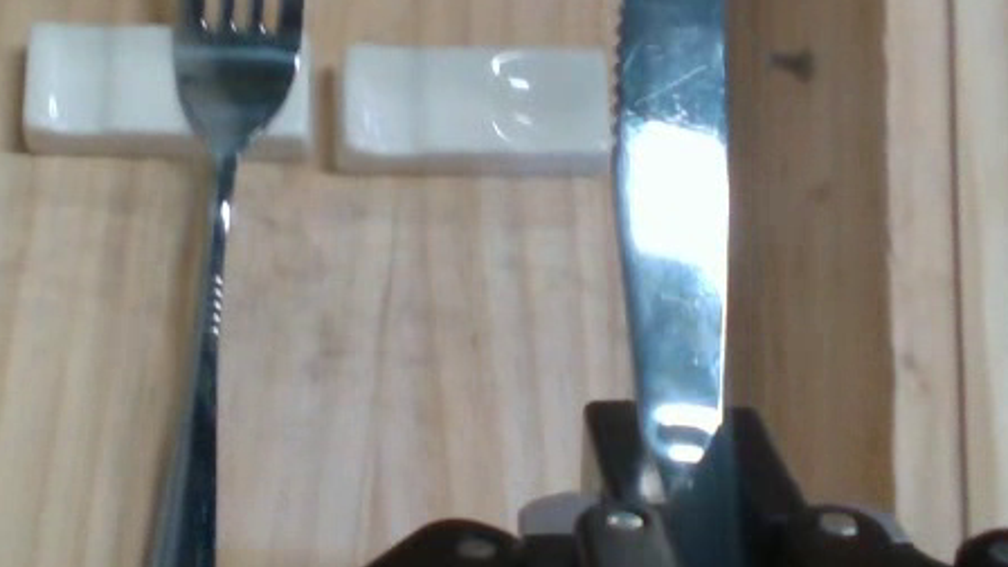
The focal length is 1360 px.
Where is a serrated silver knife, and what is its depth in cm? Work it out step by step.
Location: (669, 131)
Endpoints: (617, 106), (725, 106)
Size in pixels = 725 - 617 = 108 px
Physical size ≈ 1.3 cm
Depth = focal length × physical size / size in pixels = 1360 × 1.3 / 108 = 16.4 cm
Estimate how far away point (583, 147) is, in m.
0.377
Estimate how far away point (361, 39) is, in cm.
39.5
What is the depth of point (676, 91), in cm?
17.2
